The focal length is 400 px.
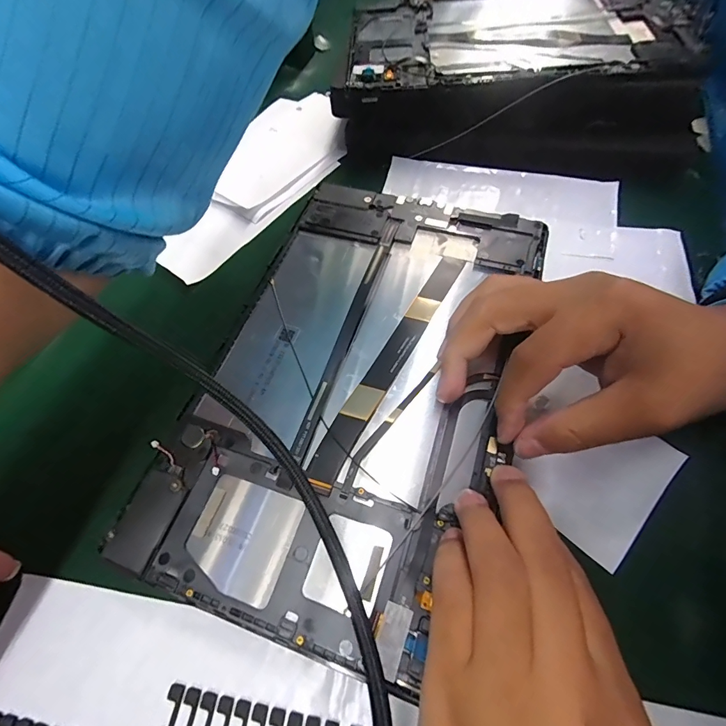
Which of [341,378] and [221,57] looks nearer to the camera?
[221,57]

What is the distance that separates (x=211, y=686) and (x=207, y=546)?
0.054m

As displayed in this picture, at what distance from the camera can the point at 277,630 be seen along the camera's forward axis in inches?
5.79

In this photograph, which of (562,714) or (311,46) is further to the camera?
(311,46)

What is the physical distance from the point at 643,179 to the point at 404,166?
16.6 cm

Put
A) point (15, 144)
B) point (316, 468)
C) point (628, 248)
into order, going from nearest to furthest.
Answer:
point (15, 144) → point (316, 468) → point (628, 248)

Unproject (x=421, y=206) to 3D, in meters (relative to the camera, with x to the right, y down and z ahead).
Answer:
(0.036, -0.097, 0.248)

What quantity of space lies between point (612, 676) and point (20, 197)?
19.5 cm

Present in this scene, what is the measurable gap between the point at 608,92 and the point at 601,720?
0.332m

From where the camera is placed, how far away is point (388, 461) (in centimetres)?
17.6

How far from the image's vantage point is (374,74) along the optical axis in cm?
27.9

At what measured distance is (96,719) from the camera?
157mm

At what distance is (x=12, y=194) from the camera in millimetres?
89

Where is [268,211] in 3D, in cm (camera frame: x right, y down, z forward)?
(-7.0, -11.2, 29.5)

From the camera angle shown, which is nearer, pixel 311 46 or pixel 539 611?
pixel 539 611

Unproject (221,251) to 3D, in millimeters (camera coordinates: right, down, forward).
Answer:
(-99, -78, 278)

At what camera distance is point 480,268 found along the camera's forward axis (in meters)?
0.225

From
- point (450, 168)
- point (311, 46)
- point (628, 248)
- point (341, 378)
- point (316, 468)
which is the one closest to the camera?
point (316, 468)

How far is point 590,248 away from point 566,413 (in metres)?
0.152

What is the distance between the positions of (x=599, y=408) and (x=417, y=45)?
295 millimetres

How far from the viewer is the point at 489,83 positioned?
0.870 feet

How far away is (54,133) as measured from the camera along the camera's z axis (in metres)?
0.092

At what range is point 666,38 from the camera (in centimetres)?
27.2
